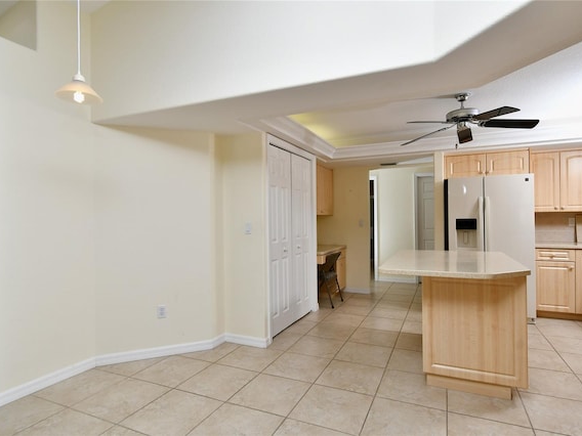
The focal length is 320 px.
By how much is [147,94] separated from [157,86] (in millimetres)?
114

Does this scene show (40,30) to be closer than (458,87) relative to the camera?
No

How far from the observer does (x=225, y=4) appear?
2194 mm

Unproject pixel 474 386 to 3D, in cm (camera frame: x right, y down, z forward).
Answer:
(131, 119, 223)

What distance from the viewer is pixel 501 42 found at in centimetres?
150

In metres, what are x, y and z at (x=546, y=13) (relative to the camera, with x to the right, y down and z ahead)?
(1.07, -0.85, 1.31)

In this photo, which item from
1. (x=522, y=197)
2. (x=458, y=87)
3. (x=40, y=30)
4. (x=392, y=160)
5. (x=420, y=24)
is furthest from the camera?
(x=392, y=160)

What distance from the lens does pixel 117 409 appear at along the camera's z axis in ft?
7.10

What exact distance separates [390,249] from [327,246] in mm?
1517

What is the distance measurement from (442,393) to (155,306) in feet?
8.16

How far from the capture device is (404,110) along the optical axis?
10.9ft

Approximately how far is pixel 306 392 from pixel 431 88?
7.44 feet

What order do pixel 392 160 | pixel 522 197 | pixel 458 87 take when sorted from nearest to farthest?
pixel 458 87
pixel 522 197
pixel 392 160

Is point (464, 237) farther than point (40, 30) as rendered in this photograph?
Yes

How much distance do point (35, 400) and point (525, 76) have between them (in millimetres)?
4437

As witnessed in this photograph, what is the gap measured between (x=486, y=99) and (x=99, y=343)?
4.23m

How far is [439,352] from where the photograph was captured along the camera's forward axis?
7.55 ft

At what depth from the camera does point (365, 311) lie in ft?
14.0

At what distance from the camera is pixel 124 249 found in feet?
9.50

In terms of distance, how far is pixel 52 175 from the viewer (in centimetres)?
255

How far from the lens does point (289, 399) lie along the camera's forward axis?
87.6 inches

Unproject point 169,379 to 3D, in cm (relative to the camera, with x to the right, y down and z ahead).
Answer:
(-96, 128, 256)

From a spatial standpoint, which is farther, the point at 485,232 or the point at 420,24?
the point at 485,232
